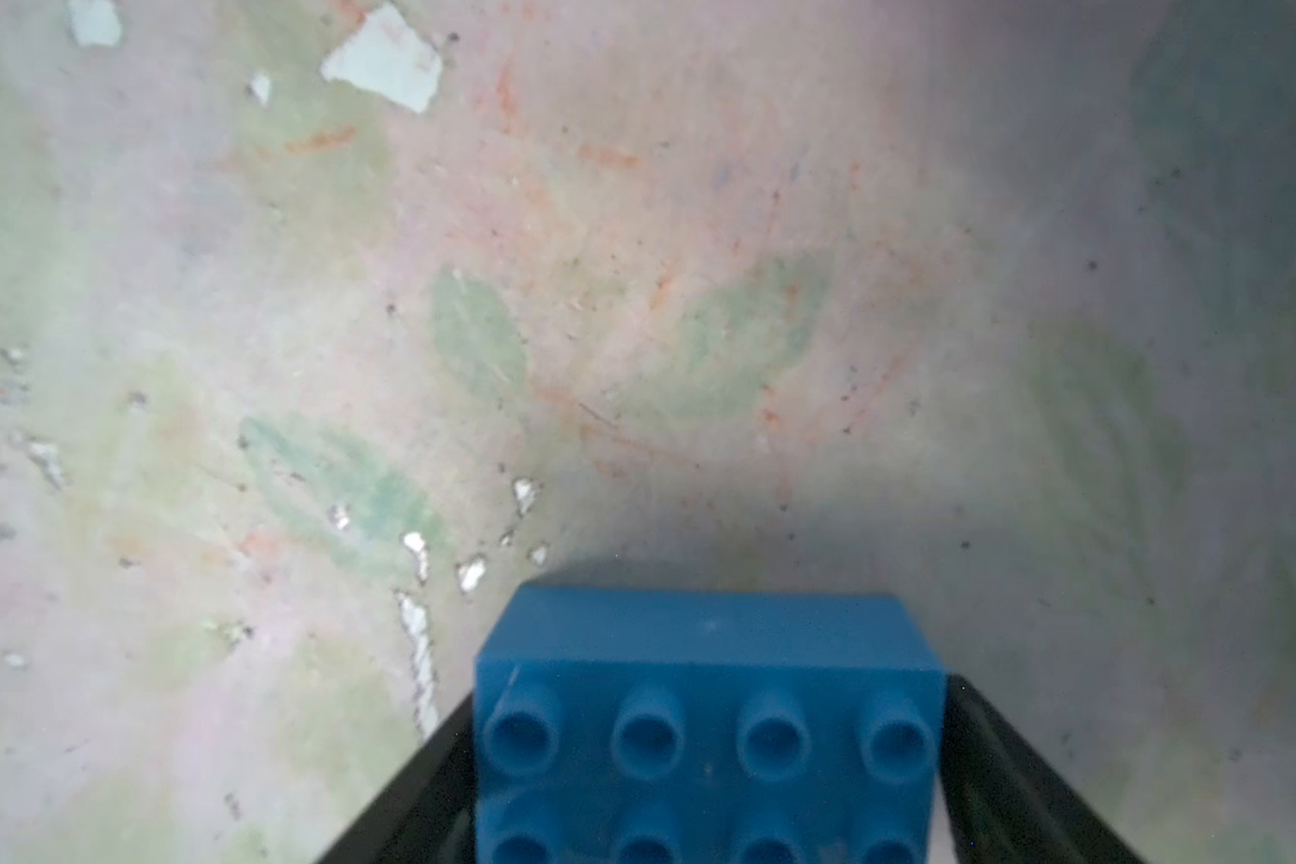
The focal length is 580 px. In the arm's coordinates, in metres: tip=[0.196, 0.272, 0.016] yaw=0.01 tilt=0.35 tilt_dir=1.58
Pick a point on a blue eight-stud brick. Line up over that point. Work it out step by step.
Blue eight-stud brick: pixel (709, 695)
Spot straight below the gripper: (708, 704)
Error right in the image ≈ 0.000 m
Error up in the image ≈ 0.013 m
Image right, in the arm's axes = (cos(yaw), sin(yaw)) = (cos(0.01), sin(0.01)) = (1.000, 0.010)
Image up, in the arm's axes = (-sin(yaw), cos(yaw)) = (-0.010, 1.000)
Move = error right × image right + error up × image up = 0.000 × (1.000, 0.010) + 0.013 × (-0.010, 1.000) = (0.000, 0.013) m
Target = tip + move = (0.196, 0.272) + (0.000, 0.013) = (0.196, 0.285) m
Length of the move = √(0.000² + 0.013²) = 0.013 m
Lined up already (within 0.02 m)? 0.013 < 0.02, so yes
